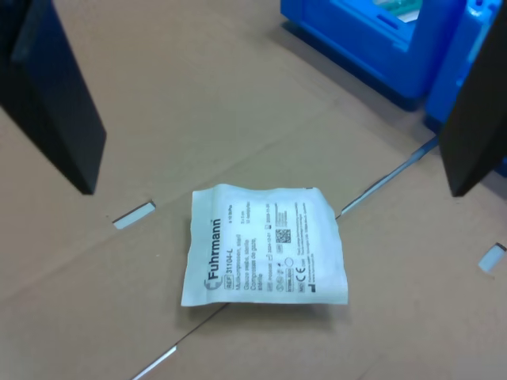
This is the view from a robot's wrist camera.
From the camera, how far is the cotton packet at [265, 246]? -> Approximately 26.5cm.
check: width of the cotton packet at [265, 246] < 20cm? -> Yes.
